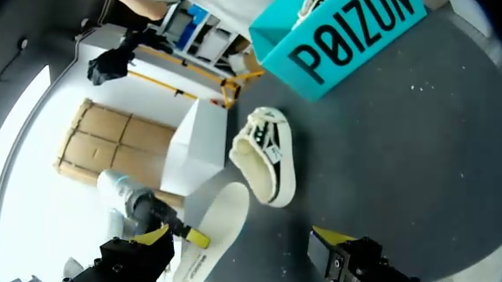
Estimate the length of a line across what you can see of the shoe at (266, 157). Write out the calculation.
Actual span ≈ 12.7 cm
Edges: (233, 160), (292, 155)
Span in the image = √((292 - 233)² + (160 - 155)²) = 59 px
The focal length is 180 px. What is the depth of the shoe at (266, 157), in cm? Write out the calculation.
Depth = focal length · actual span / span in the image = 180 · 12.7 / 59 = 38.7 cm
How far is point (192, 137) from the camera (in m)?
0.61
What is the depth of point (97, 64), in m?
1.07
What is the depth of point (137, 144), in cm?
154.3
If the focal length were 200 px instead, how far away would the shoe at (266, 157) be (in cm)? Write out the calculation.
Depth = focal length · actual span / span in the image = 200 · 12.7 / 59 = 43.1 cm
